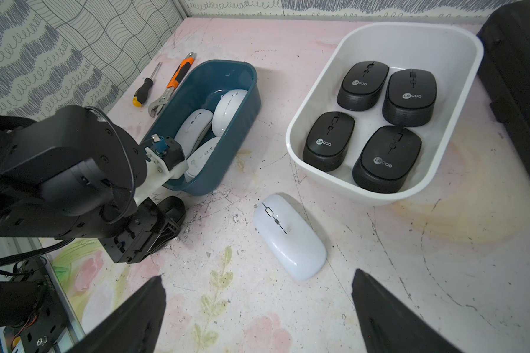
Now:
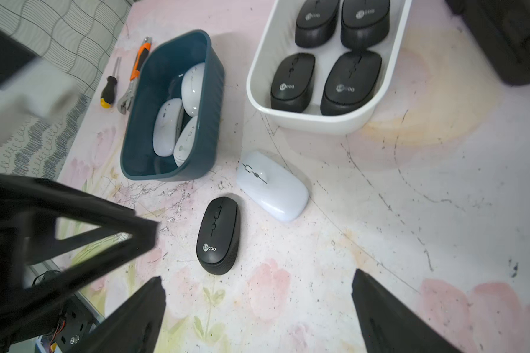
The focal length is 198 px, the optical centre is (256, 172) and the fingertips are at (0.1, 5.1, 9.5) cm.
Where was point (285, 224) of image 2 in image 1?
[296, 280]
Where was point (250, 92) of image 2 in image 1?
[289, 138]
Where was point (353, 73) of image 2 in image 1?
[392, 149]
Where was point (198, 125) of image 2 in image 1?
[217, 147]
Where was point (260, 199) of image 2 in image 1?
[275, 246]
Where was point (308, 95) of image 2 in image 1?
[342, 156]
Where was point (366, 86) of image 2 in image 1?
[404, 166]
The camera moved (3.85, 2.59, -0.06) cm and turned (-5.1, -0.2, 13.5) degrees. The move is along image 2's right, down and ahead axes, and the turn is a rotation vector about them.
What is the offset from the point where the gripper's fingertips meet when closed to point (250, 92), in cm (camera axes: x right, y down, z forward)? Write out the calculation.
Same point in image 1: (289, 138)
Lens distortion: small
Without the rotation = (289, 138) rotated by (5.1, 0.2, -13.5) degrees = (279, 113)
Disparity in x = 279 - 250 = 29 px
Pixels from centre = 279 - 256 = 23 px
Depth = (focal length × move right - pixels from centre × move ahead) / disparity = (198 × 3.85 - 23 × (-0.06)) / 29 = (762.3 - (-1.38)) / 29 = 763.68 / 29 = 26.3 cm
Right of the camera ≈ -0.8 cm
Down from the camera ≈ -9.9 cm
Offset = (right, down, depth) - fingertips = (-0.8, -9.9, 26.3) - (0.1, 5.1, 9.5) = (-0.9, -15.0, 16.8) cm
Between the fingers? no
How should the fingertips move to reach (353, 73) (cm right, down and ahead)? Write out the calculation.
Same point in image 1: (392, 149)
Lens distortion: small
Without the rotation = (392, 149) rotated by (5.1, 0.2, -13.5) degrees = (385, 99)
Disparity in x = 385 - 353 = 32 px
Pixels from centre = 385 - 256 = 129 px
Depth = (focal length × move right - pixels from centre × move ahead) / disparity = (198 × 3.85 - 129 × (-0.06)) / 32 = (762.3 - (-7.74)) / 32 = 770.04 / 32 = 24.1 cm
Right of the camera ≈ 11.7 cm
Down from the camera ≈ -11.3 cm
Offset = (right, down, depth) - fingertips = (11.7, -11.3, 24.1) - (0.1, 5.1, 9.5) = (11.6, -16.4, 14.6) cm
Between the fingers? no
